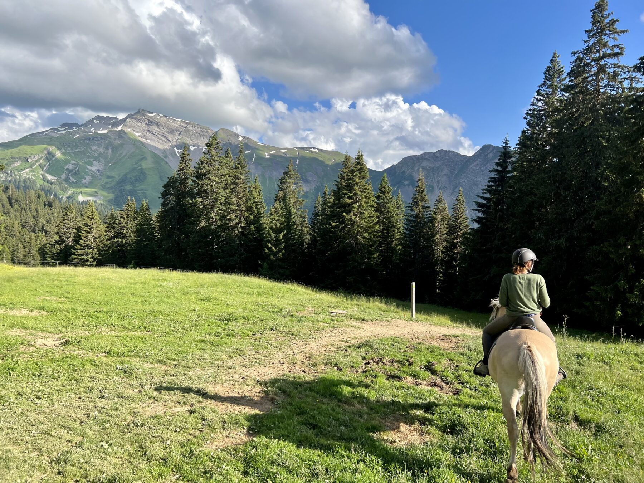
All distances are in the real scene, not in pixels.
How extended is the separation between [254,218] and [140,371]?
3485 centimetres

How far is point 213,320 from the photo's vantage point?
1327 centimetres

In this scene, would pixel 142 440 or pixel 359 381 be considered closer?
pixel 142 440

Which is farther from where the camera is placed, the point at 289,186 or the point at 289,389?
the point at 289,186

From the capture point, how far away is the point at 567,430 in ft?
17.4

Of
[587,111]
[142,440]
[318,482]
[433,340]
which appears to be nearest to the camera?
[318,482]

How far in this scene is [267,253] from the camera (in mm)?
38188

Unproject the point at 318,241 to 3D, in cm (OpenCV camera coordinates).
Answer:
(-46, 2, 3872)

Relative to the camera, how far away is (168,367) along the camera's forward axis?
27.3ft

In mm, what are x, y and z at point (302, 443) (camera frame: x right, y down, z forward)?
(-317, 3273, 5090)

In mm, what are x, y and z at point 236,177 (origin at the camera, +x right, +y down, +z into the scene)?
(-11210, -8343, 41188)

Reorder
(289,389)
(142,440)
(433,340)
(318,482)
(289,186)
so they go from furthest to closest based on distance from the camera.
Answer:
(289,186) > (433,340) > (289,389) > (142,440) > (318,482)

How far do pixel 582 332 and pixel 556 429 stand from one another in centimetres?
1663

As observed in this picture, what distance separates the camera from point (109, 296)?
1596cm

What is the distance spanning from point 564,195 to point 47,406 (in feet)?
88.7

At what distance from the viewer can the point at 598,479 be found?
403 centimetres

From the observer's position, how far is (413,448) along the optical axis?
4969 millimetres

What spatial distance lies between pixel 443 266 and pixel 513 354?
37.9 metres

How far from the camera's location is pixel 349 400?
6.77 m

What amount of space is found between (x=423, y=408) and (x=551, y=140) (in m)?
27.0

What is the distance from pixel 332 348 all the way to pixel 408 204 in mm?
36943

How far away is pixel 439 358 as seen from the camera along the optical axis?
923 cm

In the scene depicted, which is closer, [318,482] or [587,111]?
[318,482]
